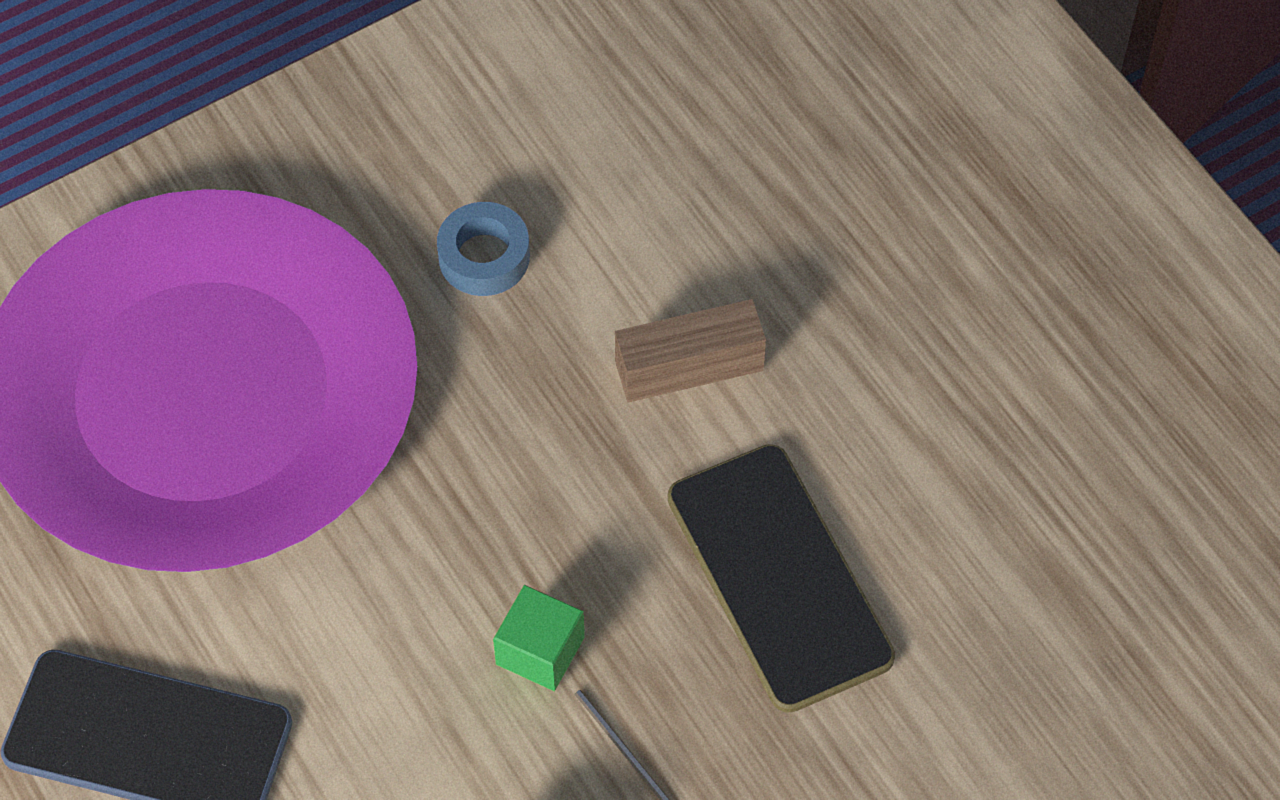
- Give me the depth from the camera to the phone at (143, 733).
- about 1.51 metres
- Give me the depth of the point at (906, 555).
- about 1.57 metres
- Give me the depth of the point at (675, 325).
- about 1.61 metres
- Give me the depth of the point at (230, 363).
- about 1.63 metres
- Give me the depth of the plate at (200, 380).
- about 1.63 metres
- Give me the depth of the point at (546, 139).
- about 1.71 metres
